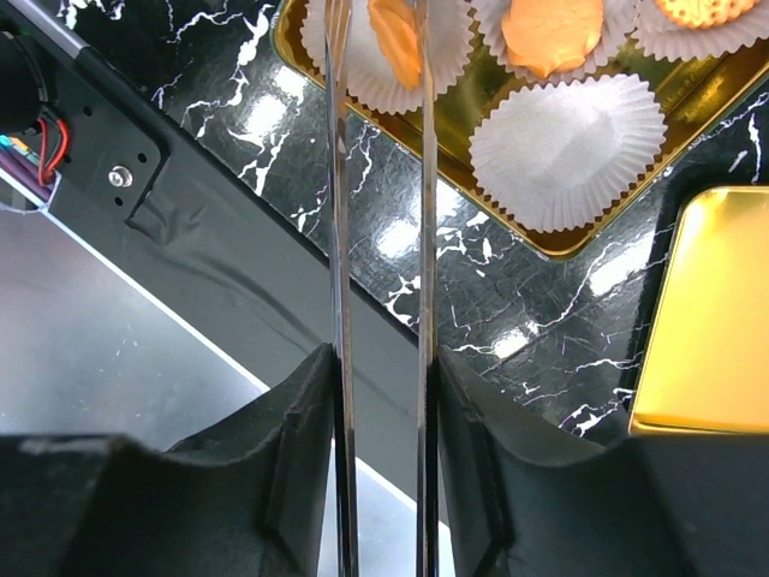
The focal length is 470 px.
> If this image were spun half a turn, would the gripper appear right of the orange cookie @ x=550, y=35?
Yes.
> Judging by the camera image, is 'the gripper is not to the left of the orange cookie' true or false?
False.
